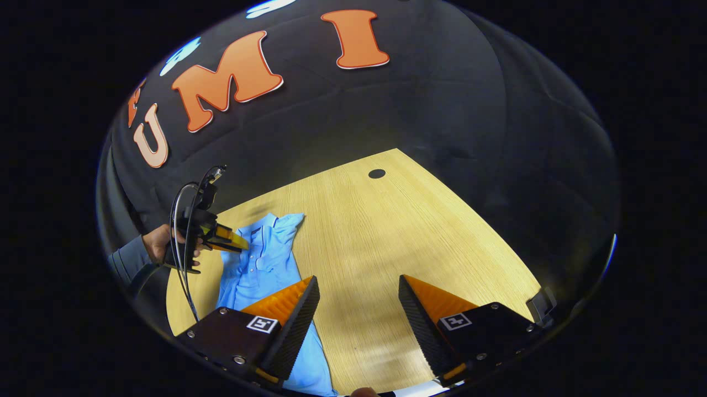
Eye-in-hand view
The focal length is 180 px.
pixel [311, 245] depth estimate: 366 mm
pixel [210, 226] depth estimate: 266 mm
pixel [481, 229] depth estimate: 281 mm
pixel [400, 256] depth estimate: 296 mm
pixel [290, 180] depth estimate: 610 mm
pixel [504, 236] depth estimate: 613 mm
Euclidean distance pixel [311, 245] to pixel [384, 152]: 448 mm
